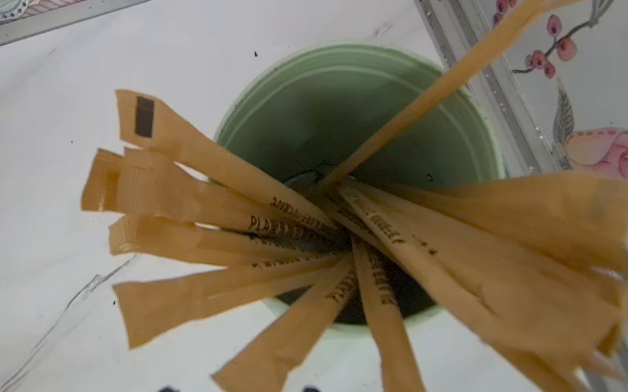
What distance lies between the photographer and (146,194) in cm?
11.0

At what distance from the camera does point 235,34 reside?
357 millimetres

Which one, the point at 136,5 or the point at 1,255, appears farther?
the point at 136,5

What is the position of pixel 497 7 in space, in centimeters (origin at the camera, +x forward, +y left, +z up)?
(39.8, -14.9, 14.9)

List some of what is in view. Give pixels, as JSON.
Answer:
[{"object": "stick cup", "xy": [346, 110]}]

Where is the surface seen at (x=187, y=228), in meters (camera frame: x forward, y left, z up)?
(0.128, 0.038, -0.008)

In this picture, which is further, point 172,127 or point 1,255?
point 1,255

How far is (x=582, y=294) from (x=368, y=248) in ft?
0.271

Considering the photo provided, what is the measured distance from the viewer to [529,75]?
1.270 ft

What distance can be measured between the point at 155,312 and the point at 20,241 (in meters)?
0.268

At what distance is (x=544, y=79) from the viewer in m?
0.373

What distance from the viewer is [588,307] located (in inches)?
3.92

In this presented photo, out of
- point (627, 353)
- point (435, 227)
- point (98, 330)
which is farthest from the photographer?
point (627, 353)

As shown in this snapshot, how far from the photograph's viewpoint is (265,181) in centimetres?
15.6

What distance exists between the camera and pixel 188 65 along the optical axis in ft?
1.143

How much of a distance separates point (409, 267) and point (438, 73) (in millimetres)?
79

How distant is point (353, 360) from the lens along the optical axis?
0.974ft

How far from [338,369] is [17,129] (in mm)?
297
